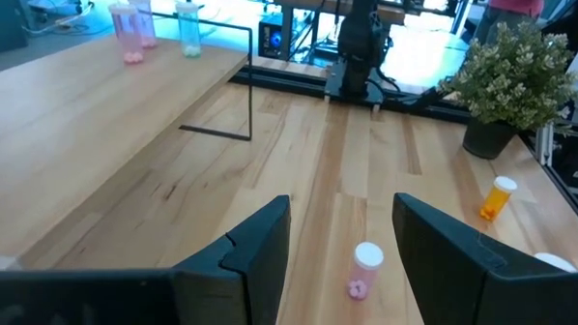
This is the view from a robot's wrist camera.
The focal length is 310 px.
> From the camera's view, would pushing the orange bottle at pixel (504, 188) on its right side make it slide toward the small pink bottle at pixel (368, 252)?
yes
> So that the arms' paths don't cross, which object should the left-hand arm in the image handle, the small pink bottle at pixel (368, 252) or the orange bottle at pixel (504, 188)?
the small pink bottle
